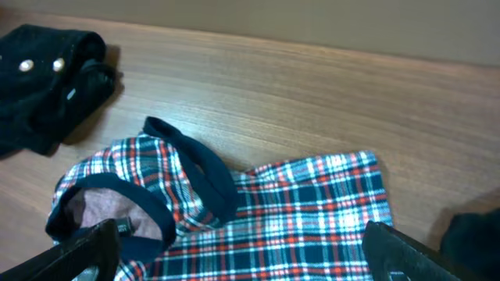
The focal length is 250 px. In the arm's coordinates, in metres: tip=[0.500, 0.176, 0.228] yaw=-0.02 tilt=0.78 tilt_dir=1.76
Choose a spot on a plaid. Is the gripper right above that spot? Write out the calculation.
Plaid: pixel (313, 197)
Spot straight below the gripper: (286, 229)
Error right in the image: about 0.035 m
Error up in the image: about 0.036 m
Image right, in the arm's axes = (cos(yaw), sin(yaw)) = (cos(-0.02), sin(-0.02)) = (1.000, -0.020)
Image up, in the arm's axes = (-sin(yaw), cos(yaw)) = (0.020, 1.000)
Move = error right * image right + error up * image up = 0.035 * (1.000, -0.020) + 0.036 * (0.020, 1.000) = (0.036, 0.035) m
Goal = tip + move = (0.500, 0.176) + (0.036, 0.035) = (0.536, 0.211) m
Distance to move = sqrt(0.036^2 + 0.035^2) = 0.050 m
Lined up (within 0.02 m)? 0.050 >= 0.02, so no
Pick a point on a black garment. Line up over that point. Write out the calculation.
Black garment: pixel (51, 97)
Spot straight below the gripper: (286, 229)
Error right in the image: about -0.356 m
Error up in the image: about 0.190 m
Image right, in the arm's axes = (cos(yaw), sin(yaw)) = (cos(-0.02), sin(-0.02)) = (1.000, -0.020)
Image up, in the arm's axes = (-sin(yaw), cos(yaw)) = (0.020, 1.000)
Move = error right * image right + error up * image up = -0.356 * (1.000, -0.020) + 0.190 * (0.020, 1.000) = (-0.352, 0.197) m
Goal = tip + move = (0.500, 0.176) + (-0.352, 0.197) = (0.148, 0.373) m
Distance to move = sqrt((-0.352)^2 + 0.197^2) = 0.403 m
Lined up before the move (within 0.02 m)? 0.403 >= 0.02, so no
